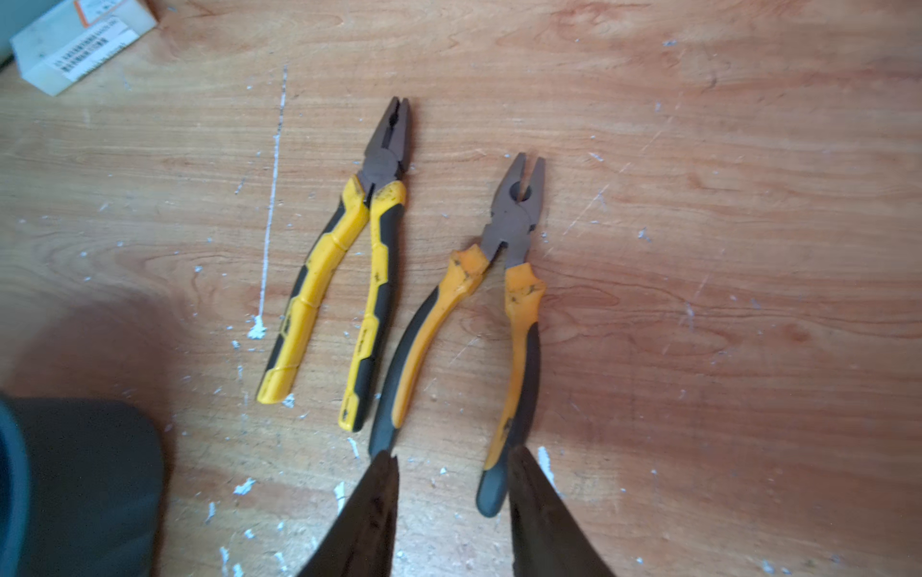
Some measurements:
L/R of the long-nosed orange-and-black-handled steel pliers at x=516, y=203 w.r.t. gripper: Right.
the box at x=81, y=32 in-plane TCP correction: 28.0 centimetres to the left, then 13.6 centimetres up.
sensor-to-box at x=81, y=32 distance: 24.1 centimetres.
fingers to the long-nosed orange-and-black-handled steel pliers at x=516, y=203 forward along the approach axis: 11.1 centimetres.
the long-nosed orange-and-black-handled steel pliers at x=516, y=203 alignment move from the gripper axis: 3.4 centimetres to the right, then 4.6 centimetres up.
